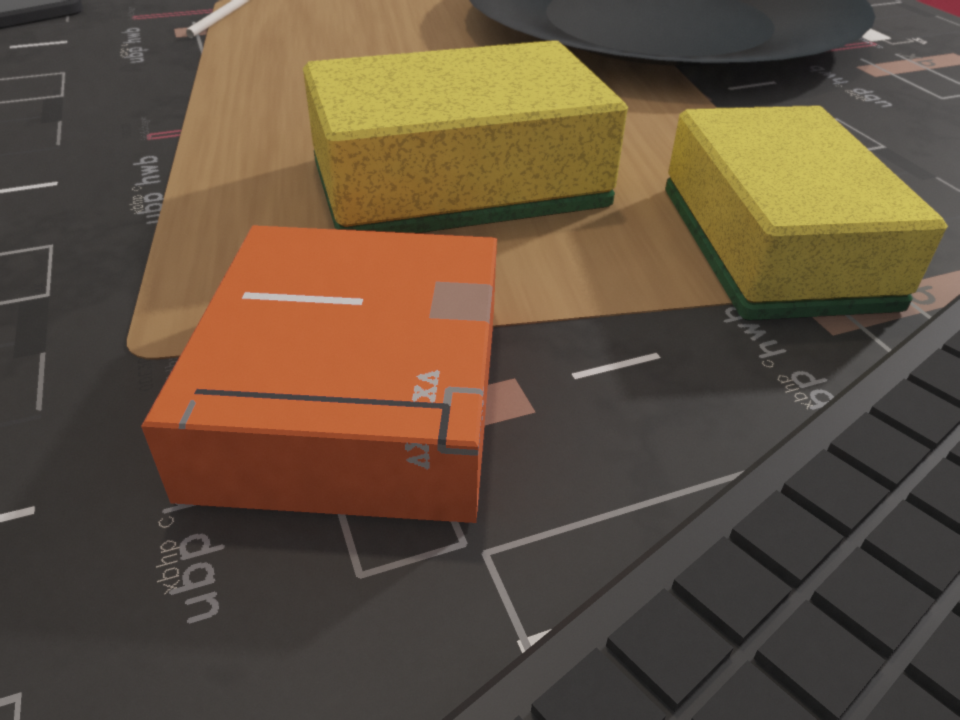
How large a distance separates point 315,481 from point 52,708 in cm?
6.4

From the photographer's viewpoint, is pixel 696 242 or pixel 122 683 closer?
pixel 122 683

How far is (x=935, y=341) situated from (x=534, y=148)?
0.449 feet

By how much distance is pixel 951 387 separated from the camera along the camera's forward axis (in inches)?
7.62

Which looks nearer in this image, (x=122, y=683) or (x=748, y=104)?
(x=122, y=683)

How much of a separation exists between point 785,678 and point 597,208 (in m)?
0.191

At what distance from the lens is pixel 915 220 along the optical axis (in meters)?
0.223

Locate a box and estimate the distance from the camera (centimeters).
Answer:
(335, 378), 17.5 centimeters

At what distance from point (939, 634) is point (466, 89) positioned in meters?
0.215

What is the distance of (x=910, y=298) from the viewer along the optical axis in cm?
24.1

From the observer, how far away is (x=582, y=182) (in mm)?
279

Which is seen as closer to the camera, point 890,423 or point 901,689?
point 901,689

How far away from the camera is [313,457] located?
0.547 feet

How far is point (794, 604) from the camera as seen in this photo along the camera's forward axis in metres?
0.150

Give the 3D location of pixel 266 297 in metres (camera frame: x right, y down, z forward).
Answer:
(-0.055, -0.016, 0.198)

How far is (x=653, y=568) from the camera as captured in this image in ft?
0.509

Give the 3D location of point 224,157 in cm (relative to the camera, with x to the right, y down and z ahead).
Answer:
(-10.5, -8.3, 31.6)

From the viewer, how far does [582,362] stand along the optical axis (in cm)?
22.4
